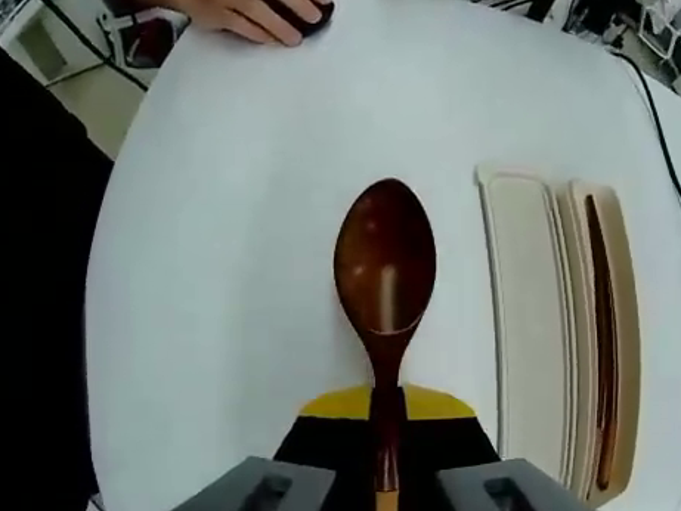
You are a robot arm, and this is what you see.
### The case near (562, 331) is how far from the camera, in m?
0.16

### The spoon near (384, 259) is how far from the camera, in m?
0.12

### The table near (231, 198) is how far from the camera, in m?
0.19

### The spot at pixel (223, 300) is how far from the camera, in m?
0.17

### The spot at pixel (528, 284) is how far from the camera, in m?
0.17

